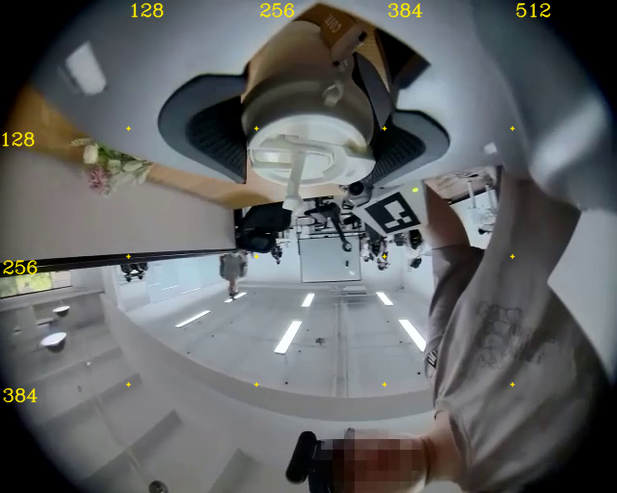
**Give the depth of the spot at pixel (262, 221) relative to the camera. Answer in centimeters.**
around 95 centimetres

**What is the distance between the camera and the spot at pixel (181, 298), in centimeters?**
around 385 centimetres

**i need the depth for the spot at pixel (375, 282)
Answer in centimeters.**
around 529 centimetres

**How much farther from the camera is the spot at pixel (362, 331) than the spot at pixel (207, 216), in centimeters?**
around 284 centimetres

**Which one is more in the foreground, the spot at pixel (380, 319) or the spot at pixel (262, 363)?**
the spot at pixel (262, 363)

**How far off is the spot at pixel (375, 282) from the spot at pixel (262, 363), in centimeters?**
around 463 centimetres

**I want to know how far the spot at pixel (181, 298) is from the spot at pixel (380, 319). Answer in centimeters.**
around 640 centimetres

